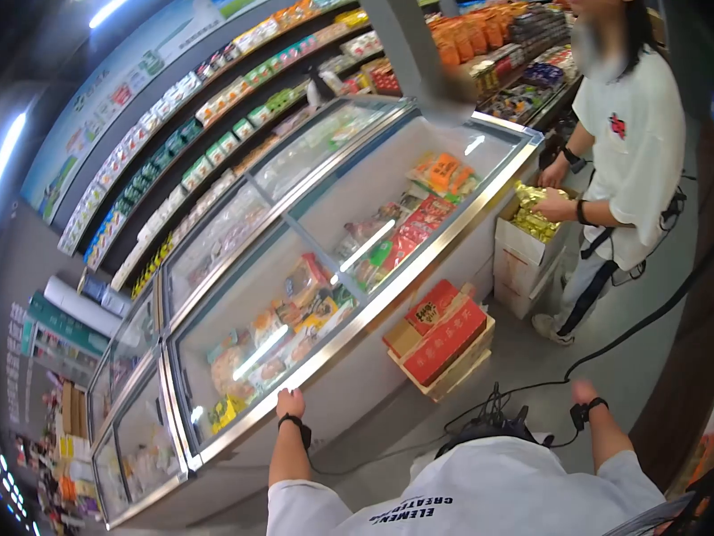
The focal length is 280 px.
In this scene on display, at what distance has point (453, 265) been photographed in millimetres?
916

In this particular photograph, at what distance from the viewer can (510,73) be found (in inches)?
48.62

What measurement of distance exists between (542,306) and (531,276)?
1.259 feet

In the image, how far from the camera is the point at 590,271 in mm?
625

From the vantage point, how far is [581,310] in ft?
2.543

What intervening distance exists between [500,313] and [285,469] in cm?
128.6

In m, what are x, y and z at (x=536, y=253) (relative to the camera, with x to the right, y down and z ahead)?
(0.631, -0.054, 0.814)

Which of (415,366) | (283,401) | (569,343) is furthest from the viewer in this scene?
(569,343)

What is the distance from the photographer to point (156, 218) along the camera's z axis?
2713 mm

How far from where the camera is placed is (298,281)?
131.4 cm

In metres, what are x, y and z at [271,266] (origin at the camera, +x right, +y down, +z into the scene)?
(-0.524, -0.012, 1.629)

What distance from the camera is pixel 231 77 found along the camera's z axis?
2263 millimetres

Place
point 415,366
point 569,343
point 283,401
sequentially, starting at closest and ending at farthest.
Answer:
point 283,401 < point 415,366 < point 569,343

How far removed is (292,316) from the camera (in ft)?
4.354

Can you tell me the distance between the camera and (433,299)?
2.835 ft

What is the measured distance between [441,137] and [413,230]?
1.699 ft

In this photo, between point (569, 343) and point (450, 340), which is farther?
point (569, 343)

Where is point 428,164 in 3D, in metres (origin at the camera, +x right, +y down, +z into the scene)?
(0.387, -0.556, 1.374)

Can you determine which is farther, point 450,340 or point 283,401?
point 450,340

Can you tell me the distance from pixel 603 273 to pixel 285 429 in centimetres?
97.8

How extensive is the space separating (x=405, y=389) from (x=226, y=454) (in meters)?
0.887

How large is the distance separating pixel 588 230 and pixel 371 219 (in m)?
1.002
